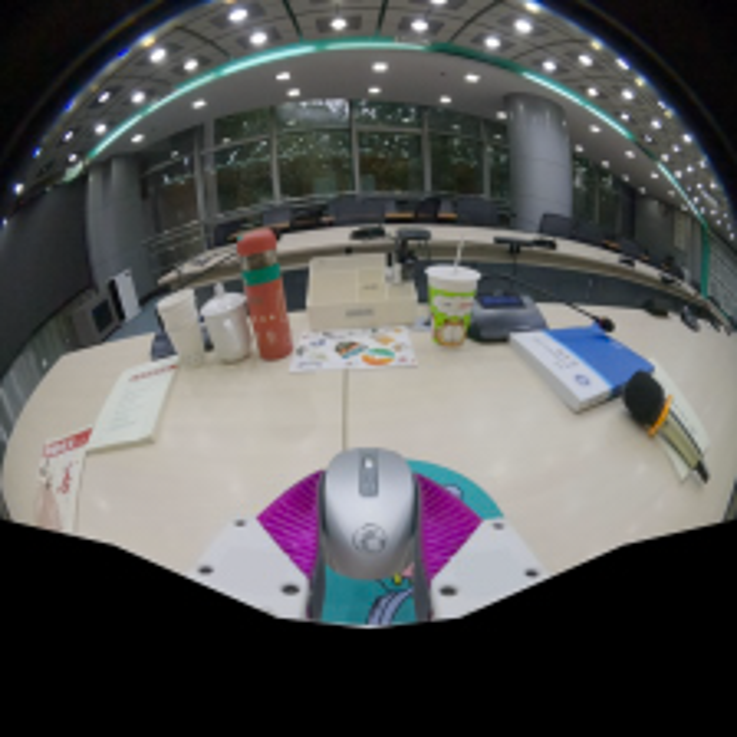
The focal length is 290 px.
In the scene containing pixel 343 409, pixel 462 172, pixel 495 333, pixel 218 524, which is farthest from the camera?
pixel 462 172

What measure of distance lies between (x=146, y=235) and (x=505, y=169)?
6.980 metres

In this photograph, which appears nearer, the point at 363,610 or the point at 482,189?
the point at 363,610

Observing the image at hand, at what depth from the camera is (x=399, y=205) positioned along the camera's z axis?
4583 mm

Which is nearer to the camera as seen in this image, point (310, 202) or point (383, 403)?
point (383, 403)

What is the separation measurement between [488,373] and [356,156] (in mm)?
5102

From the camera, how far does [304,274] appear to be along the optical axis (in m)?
1.818

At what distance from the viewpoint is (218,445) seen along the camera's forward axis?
0.326 meters

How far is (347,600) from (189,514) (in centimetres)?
19.1

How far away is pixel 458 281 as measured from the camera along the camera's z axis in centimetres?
41.9

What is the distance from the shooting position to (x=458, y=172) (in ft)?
14.161

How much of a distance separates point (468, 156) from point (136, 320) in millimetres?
6260

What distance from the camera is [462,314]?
1.476 feet

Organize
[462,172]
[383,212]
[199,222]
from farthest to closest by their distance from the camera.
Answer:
1. [462,172]
2. [199,222]
3. [383,212]

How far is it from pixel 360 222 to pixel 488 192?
3.874 m

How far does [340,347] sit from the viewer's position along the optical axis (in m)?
0.517

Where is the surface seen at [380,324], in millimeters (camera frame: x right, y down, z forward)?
(22, -88, 576)

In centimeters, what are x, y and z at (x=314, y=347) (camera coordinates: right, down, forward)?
(-10.0, -3.8, 52.1)

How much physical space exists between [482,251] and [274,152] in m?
4.275

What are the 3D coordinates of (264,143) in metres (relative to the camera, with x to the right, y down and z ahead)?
(-1.774, -3.822, 3.496)

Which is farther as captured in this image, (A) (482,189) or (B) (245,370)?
(A) (482,189)

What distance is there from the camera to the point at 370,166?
13.565ft

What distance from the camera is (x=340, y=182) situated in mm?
4226
